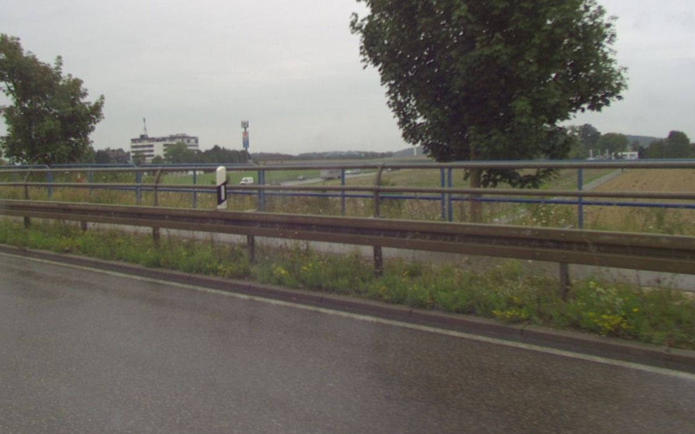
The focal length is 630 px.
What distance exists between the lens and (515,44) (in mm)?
11451

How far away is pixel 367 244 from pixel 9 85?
64.8 feet

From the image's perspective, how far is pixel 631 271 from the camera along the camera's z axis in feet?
19.9

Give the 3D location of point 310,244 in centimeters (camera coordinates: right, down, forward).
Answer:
(-49, 33, 814)

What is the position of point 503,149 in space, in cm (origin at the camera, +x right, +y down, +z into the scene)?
(271, -118, 1139)

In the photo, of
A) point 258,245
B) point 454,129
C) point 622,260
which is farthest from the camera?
point 454,129

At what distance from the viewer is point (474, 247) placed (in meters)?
6.27

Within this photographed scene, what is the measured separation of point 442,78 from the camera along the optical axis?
12973 millimetres

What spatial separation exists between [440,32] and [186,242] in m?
5.92

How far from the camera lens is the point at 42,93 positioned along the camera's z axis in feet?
72.3

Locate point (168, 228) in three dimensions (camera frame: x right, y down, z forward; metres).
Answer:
(-2.52, 0.17, 8.69)

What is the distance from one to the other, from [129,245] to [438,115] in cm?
626

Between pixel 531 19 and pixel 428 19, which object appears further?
pixel 428 19

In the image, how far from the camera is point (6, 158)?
2291cm

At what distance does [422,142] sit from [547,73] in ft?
11.1

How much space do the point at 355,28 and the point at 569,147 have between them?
486 centimetres

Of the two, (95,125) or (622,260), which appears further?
(95,125)

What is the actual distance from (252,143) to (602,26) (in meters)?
6.76

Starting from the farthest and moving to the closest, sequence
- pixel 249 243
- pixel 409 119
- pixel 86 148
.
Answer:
pixel 86 148 → pixel 409 119 → pixel 249 243

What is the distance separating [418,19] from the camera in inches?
466

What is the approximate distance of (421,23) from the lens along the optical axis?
37.9 feet

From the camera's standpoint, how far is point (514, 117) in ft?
36.5
